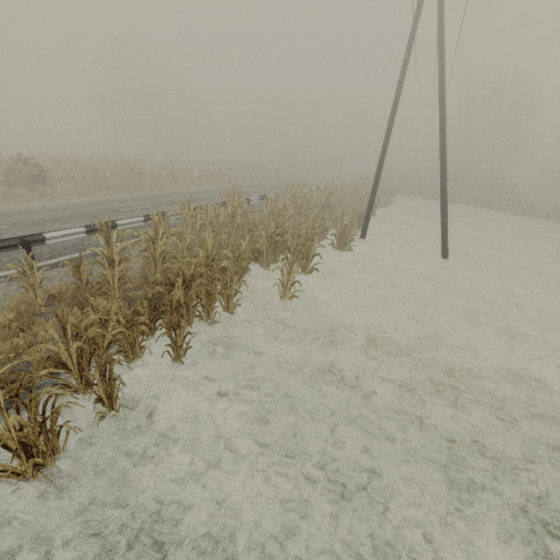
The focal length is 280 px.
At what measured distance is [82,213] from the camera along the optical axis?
11.6 m

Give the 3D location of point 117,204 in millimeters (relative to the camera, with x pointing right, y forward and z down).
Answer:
(-8075, 13930, -3765)

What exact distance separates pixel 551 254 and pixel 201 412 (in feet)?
72.5

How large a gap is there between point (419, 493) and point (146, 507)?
11.4 feet

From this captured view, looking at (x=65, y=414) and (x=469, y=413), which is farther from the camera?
(x=469, y=413)

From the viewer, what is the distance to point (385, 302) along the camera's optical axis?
8812 mm

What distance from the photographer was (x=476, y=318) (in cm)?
845

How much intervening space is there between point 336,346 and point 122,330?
439 centimetres

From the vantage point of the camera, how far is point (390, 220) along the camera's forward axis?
2244 cm

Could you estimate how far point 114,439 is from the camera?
3.95m

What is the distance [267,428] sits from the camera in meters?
4.39

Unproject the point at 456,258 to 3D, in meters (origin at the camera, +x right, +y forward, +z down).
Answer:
(8.96, 14.23, -1.09)

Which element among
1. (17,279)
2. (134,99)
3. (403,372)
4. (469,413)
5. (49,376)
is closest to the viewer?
(49,376)

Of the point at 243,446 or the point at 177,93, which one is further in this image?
the point at 177,93

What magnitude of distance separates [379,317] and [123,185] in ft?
63.2

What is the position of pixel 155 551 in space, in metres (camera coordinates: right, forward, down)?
(-1.31, 2.95, 2.86)

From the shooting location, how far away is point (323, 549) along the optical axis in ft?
10.2

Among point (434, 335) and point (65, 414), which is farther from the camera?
point (434, 335)

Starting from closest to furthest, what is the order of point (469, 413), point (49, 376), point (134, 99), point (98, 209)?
point (49, 376), point (469, 413), point (98, 209), point (134, 99)

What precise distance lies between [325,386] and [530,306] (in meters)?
8.97

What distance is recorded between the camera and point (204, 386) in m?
4.99
